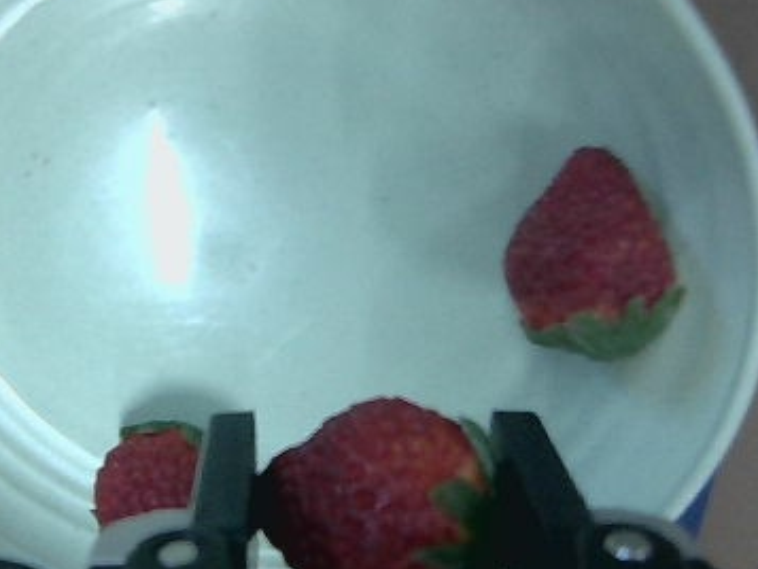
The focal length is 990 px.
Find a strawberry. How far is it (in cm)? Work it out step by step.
Location: (593, 285)
Endpoints: (550, 185), (625, 353)
Apparent size = sqrt((625 - 550)**2 + (353 - 185)**2) = 184 px
Real size ~ 3.4 cm
Depth = focal length * real size / apparent size = 990 * 3.4 / 184 = 18.3 cm
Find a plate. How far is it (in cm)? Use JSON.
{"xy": [164, 100], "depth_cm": 19.2}
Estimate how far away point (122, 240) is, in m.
0.208
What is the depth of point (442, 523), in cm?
13.5
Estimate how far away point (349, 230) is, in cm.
20.4
